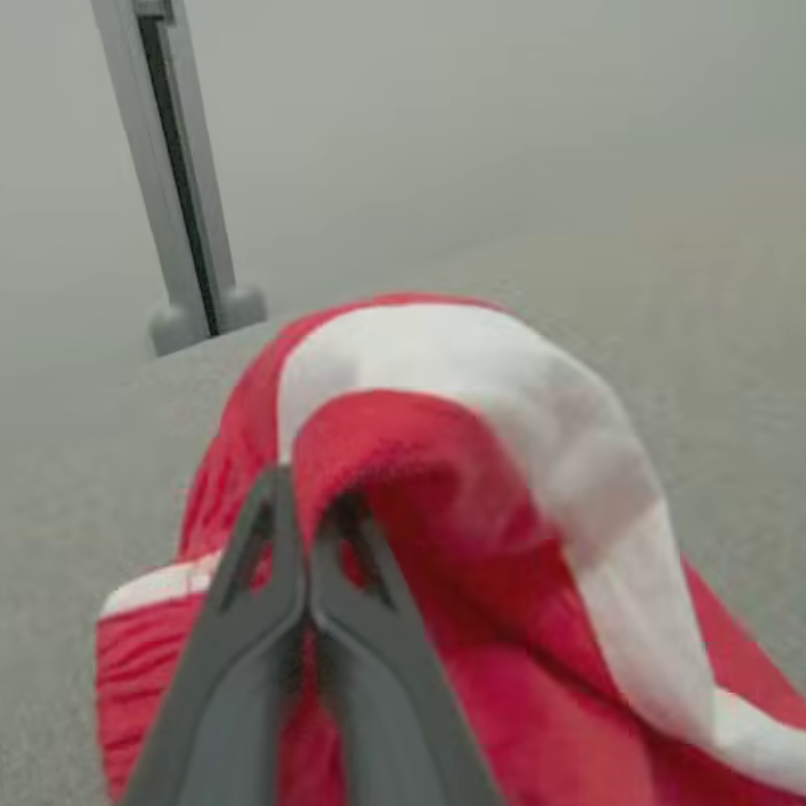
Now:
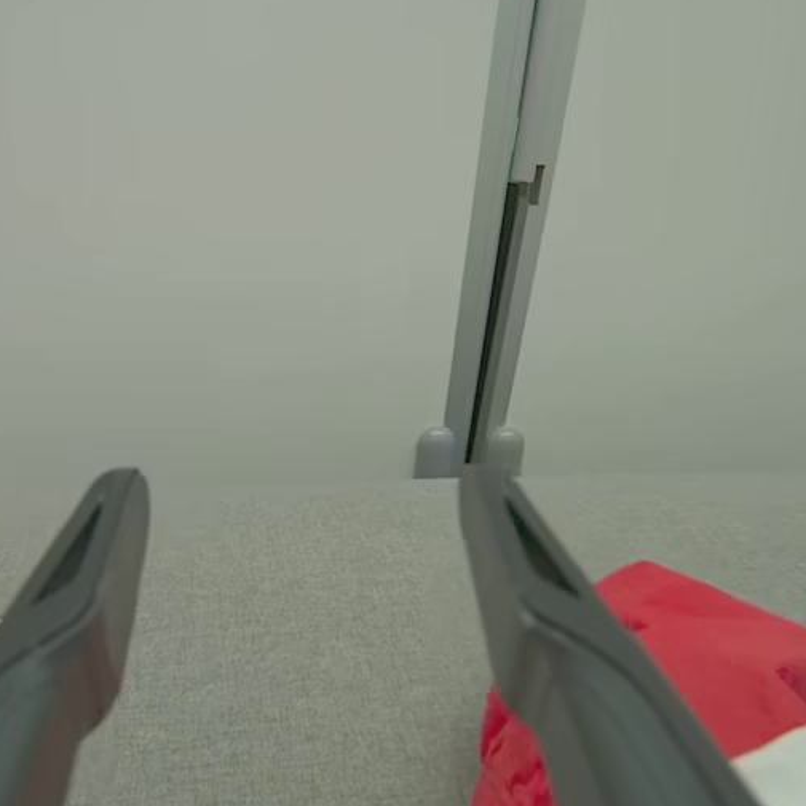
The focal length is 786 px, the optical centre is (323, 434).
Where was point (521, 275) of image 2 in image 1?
[190, 112]
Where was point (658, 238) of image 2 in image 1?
[323, 29]
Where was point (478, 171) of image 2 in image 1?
[93, 1]
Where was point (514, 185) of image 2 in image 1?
[146, 15]
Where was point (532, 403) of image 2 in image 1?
[257, 251]
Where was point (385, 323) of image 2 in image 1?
[59, 211]
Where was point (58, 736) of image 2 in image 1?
on the gripper
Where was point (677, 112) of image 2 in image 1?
out of view
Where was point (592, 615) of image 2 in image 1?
on the gripper
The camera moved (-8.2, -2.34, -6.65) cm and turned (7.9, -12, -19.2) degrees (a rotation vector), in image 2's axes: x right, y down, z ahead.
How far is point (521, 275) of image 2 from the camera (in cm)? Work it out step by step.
Same point in image 1: (190, 112)
Lens distortion: small
Corrected for the turn = (190, 112) rotated by (-7.9, 12, 19.2) degrees = (446, 233)
Disparity in x = 446 - 521 = -75 px
Pixels from centre = 446 - 323 = 123 px
Depth = (focal length × move right - pixels from centre × move ahead) / disparity = (786 × (-8.2) - 123 × (-6.65)) / (-75) = (-6445.2 - (-817.95)) / (-75) = -5627.25 / (-75) = 75.0 cm
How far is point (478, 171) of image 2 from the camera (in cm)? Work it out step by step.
Same point in image 1: (93, 1)
Lens distortion: small
Corrected for the turn = (93, 1) rotated by (-7.9, 12, 19.2) degrees = (393, 118)
Disparity in x = 393 - 478 = -85 px
Pixels from centre = 393 - 323 = 70 px
Depth = (focal length × move right - pixels from centre × move ahead) / disparity = (786 × (-8.2) - 70 × (-6.65)) / (-85) = (-6445.2 - (-465.5)) / (-85) = -5979.7 / (-85) = 70.3 cm
